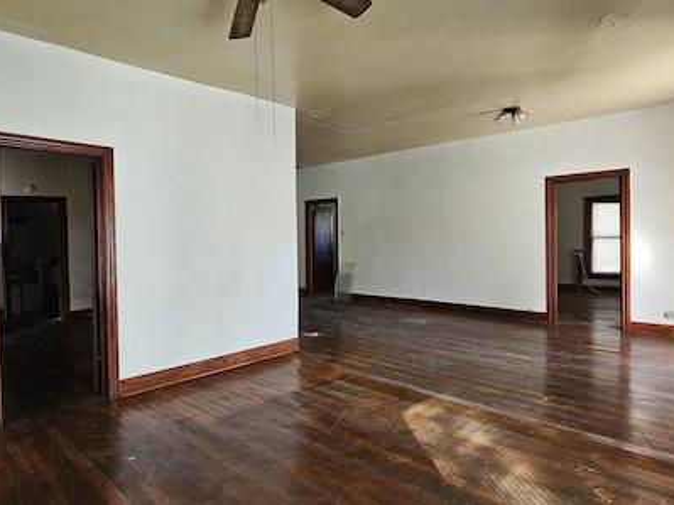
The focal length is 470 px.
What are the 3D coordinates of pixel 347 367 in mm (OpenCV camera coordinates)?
(69, 1077, 4494)

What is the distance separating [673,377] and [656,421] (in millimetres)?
1251

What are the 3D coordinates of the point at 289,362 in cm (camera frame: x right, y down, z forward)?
(-49, 109, 466)

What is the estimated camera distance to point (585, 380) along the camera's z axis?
14.0ft

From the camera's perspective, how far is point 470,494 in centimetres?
238

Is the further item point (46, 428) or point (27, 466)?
point (46, 428)

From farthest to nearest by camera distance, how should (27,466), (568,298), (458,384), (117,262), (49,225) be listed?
(568,298) → (49,225) → (458,384) → (117,262) → (27,466)

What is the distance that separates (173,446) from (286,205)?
285cm

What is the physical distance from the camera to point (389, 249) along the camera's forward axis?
8463 millimetres

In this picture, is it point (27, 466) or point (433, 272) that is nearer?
point (27, 466)

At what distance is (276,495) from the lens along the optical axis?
225 centimetres

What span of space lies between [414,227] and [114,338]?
18.6ft

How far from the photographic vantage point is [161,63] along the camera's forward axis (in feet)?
11.6

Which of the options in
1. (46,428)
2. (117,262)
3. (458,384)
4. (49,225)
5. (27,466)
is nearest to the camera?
(27,466)

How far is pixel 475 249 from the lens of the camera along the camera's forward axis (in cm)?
754

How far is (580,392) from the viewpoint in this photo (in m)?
3.96

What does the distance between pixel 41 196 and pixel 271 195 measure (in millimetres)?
3759

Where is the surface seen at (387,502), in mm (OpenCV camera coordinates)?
(220, 1162, 2259)

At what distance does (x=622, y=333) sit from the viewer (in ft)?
20.5

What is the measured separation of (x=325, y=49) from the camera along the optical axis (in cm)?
354

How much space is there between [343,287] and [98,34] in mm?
6632

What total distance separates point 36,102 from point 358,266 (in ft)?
21.4

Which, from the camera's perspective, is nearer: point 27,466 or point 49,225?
point 27,466
